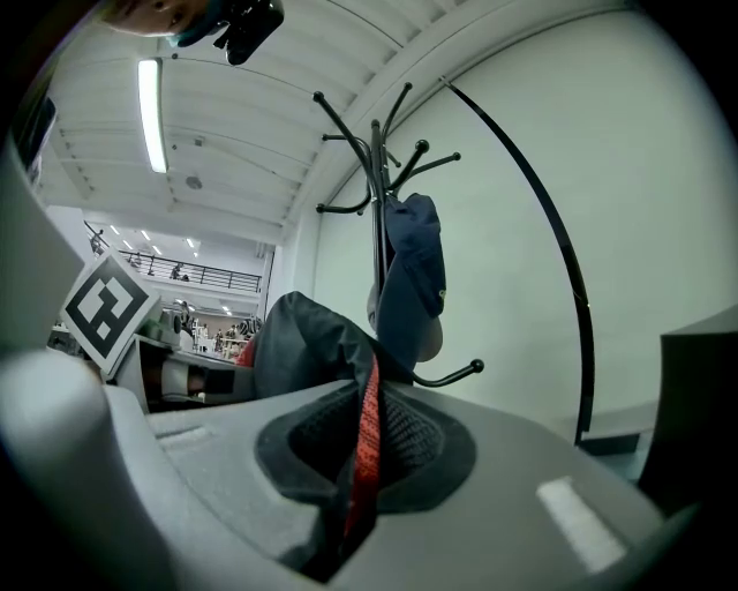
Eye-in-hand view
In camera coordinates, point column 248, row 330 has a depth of 266 cm.
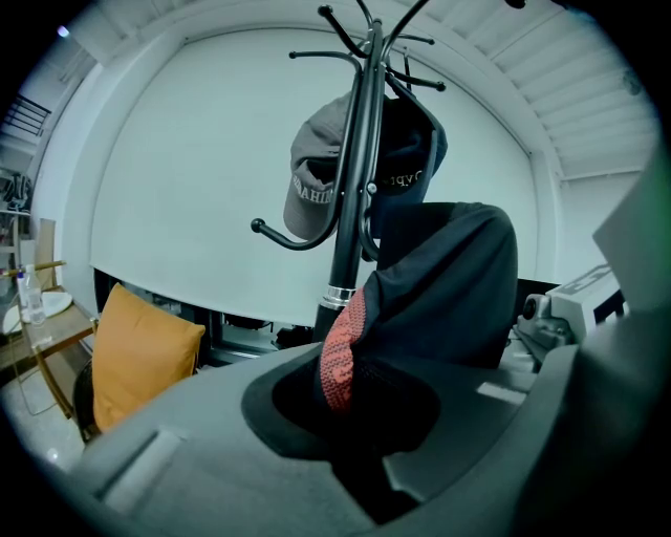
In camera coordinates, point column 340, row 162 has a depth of 17 cm.
